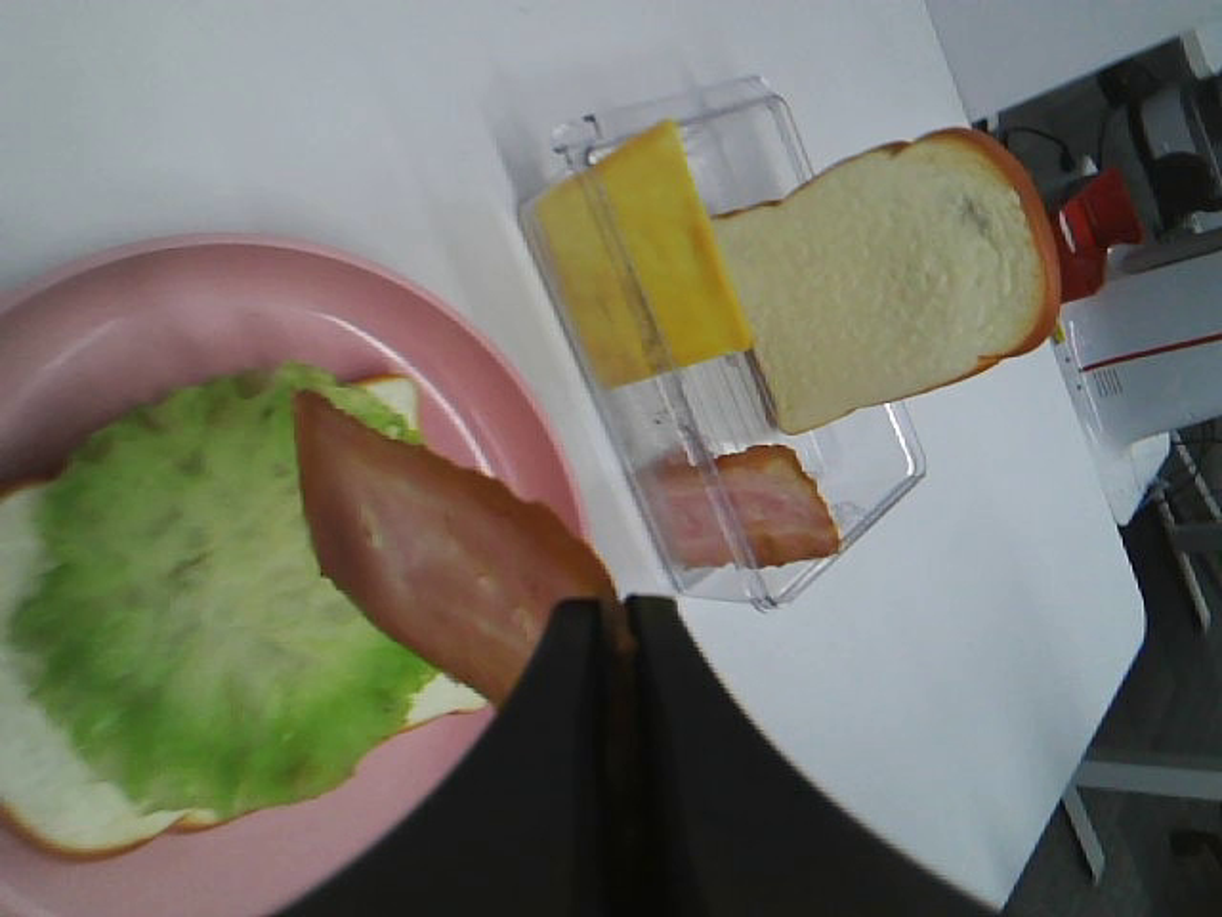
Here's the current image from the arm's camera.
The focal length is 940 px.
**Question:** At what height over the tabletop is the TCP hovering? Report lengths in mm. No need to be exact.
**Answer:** 188 mm

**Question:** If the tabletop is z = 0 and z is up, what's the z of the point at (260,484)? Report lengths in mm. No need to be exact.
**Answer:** 31 mm

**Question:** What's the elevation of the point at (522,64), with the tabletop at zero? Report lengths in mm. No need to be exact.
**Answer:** 0 mm

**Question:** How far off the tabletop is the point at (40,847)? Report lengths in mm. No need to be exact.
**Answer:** 16 mm

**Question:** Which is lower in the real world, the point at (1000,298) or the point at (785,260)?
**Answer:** the point at (785,260)

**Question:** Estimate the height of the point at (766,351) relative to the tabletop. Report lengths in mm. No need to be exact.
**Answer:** 17 mm

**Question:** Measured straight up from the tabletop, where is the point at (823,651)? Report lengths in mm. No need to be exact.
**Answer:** 0 mm

